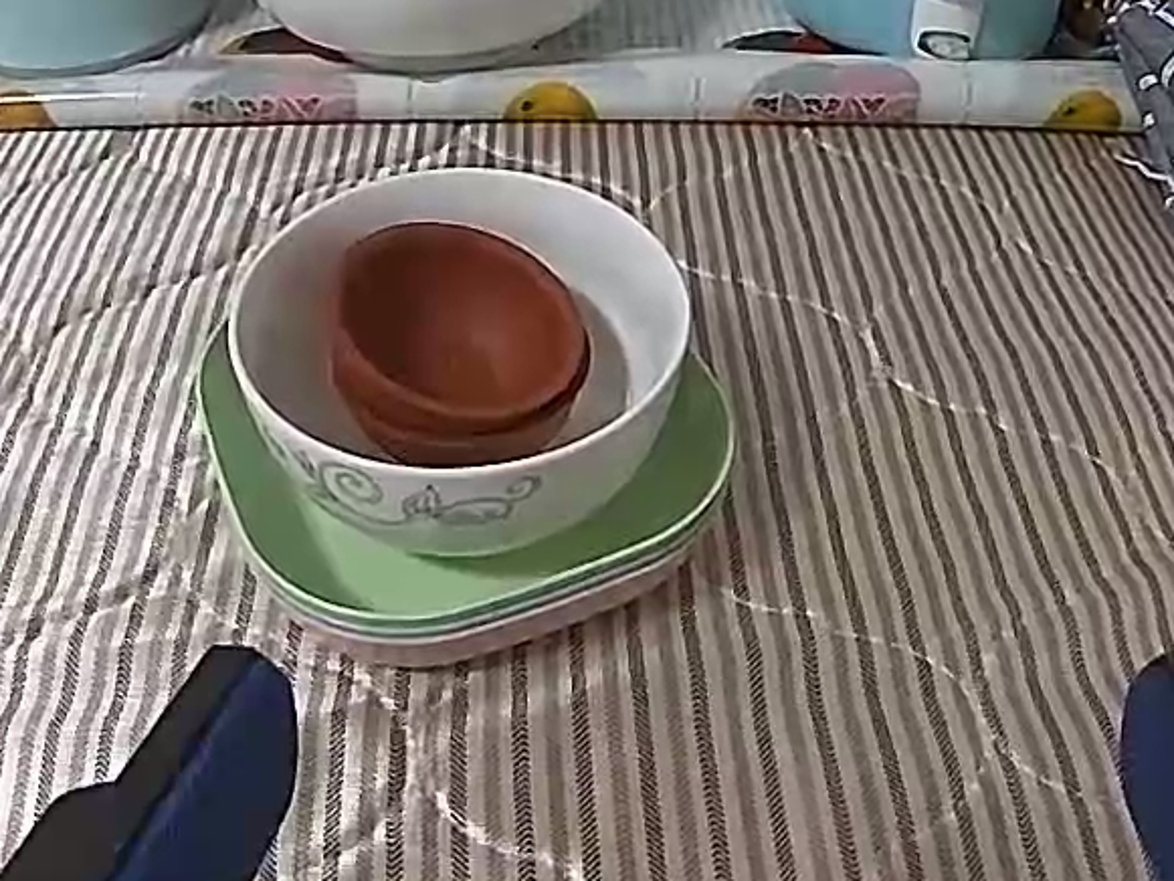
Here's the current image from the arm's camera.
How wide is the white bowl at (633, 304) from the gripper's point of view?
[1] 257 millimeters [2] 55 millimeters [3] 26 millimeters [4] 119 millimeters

4

